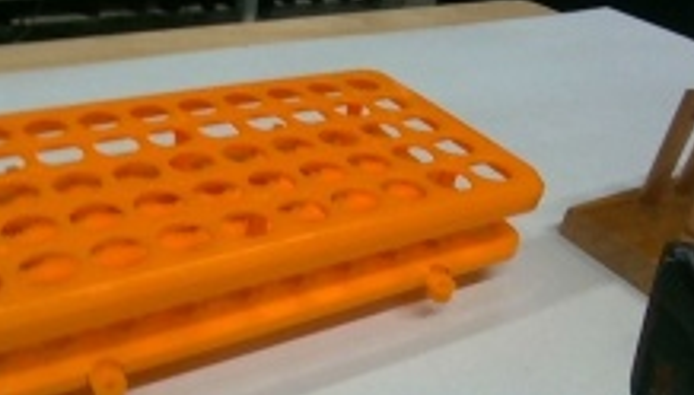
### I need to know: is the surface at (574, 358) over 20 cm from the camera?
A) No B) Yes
B) Yes

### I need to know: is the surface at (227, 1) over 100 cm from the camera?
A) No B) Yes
B) Yes

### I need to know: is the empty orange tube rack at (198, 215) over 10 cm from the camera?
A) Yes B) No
A) Yes

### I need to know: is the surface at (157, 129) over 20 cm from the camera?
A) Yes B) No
A) Yes

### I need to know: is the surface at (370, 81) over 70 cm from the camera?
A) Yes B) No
B) No

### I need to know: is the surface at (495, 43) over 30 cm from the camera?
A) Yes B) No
A) Yes

